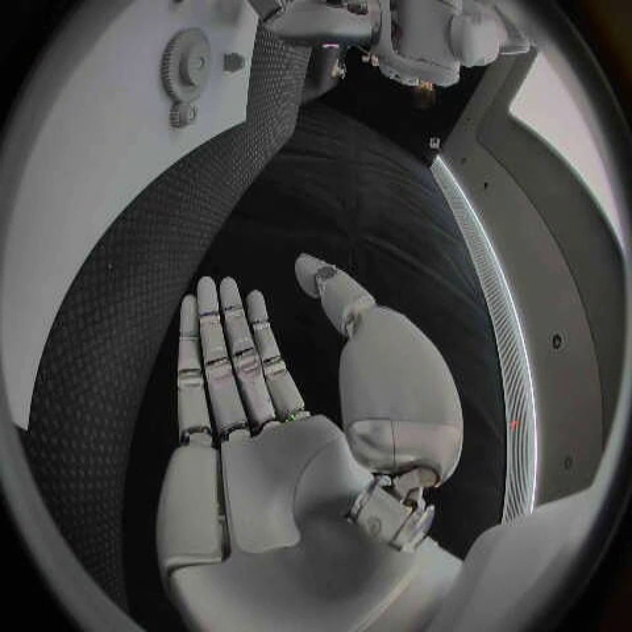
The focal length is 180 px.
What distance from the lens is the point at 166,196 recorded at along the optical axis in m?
0.140

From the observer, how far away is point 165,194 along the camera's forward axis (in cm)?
13.7
